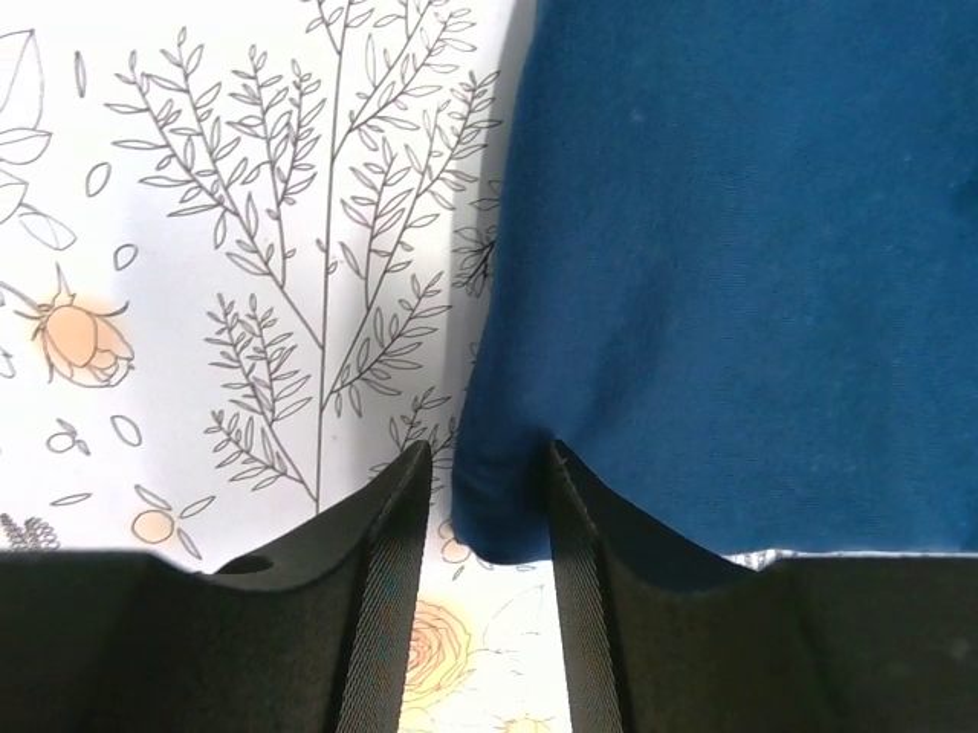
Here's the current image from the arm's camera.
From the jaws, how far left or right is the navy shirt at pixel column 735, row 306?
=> 6 cm to the right
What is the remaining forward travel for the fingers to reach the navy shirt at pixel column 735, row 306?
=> 3 cm
